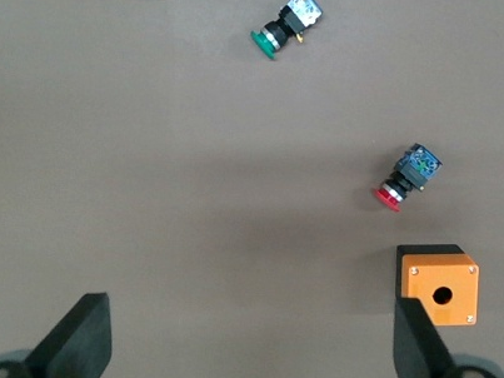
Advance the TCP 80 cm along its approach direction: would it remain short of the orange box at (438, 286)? no
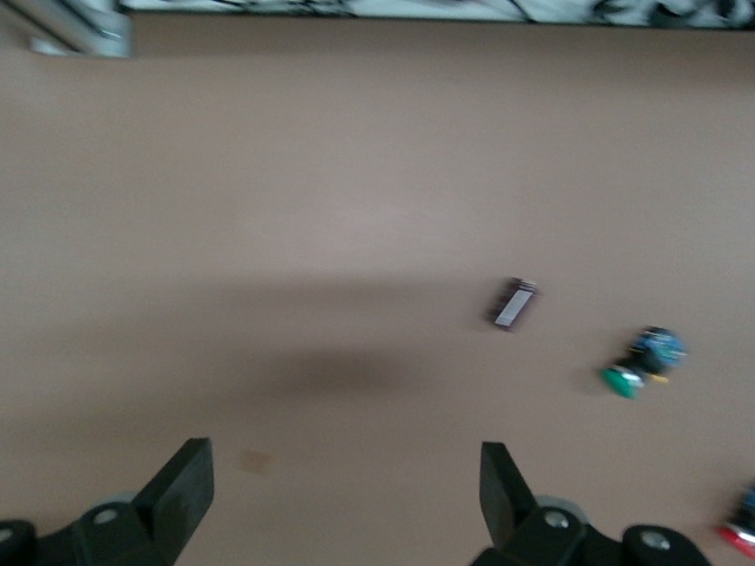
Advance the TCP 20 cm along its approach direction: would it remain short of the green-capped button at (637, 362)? yes
